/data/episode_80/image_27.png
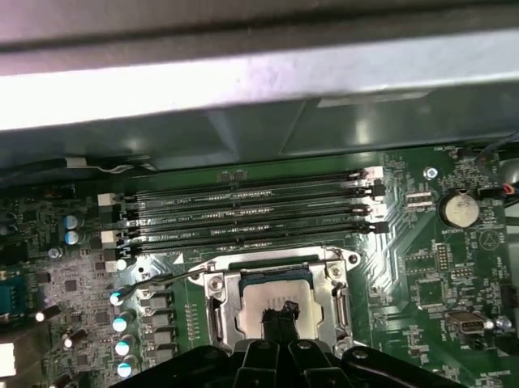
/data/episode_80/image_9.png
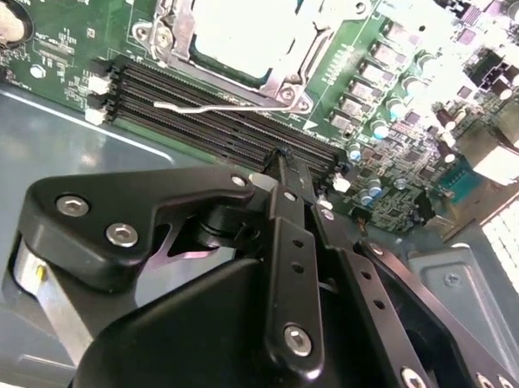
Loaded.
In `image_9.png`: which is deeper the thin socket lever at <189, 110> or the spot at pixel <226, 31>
thin socket lever at <189, 110>
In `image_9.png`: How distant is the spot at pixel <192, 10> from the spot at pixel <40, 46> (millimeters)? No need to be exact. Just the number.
93
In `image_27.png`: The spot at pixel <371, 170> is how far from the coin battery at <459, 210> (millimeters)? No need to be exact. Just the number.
62
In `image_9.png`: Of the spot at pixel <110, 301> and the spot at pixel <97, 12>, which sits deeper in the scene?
spot at pixel <97, 12>
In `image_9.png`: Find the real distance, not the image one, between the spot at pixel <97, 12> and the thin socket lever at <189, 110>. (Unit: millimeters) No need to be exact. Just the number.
67
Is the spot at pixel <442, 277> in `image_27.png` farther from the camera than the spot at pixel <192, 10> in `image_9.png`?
yes
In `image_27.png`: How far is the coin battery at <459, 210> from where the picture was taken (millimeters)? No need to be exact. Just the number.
188
